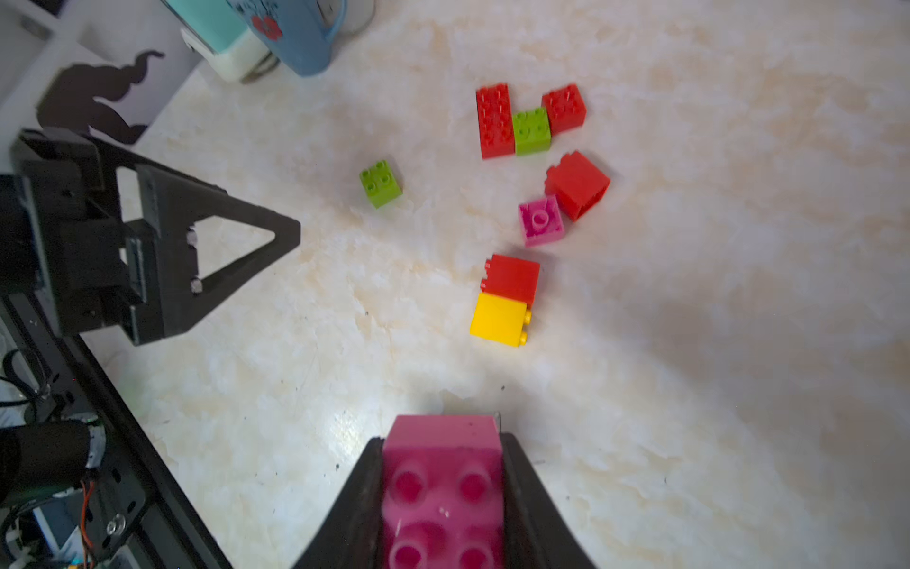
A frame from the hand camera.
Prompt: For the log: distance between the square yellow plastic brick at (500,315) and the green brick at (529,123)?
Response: My estimate is 0.17 m.

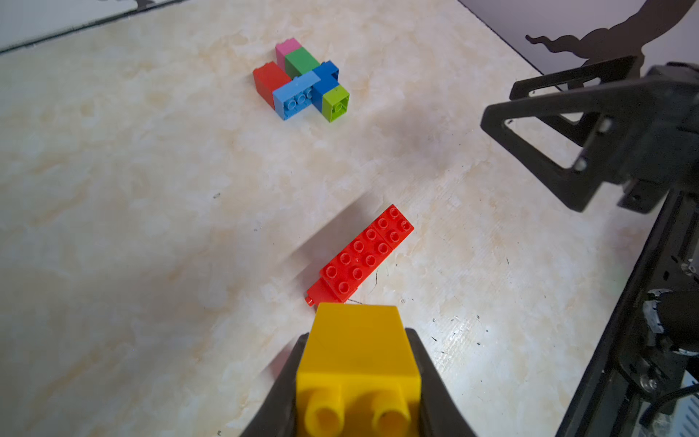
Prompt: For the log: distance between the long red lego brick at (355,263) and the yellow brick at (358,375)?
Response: My estimate is 0.16 m.

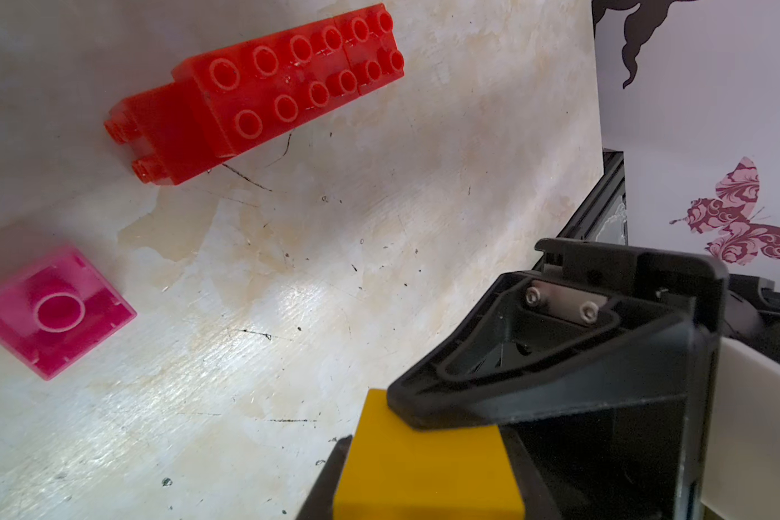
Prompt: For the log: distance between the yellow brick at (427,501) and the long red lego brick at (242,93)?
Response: My estimate is 0.14 m.

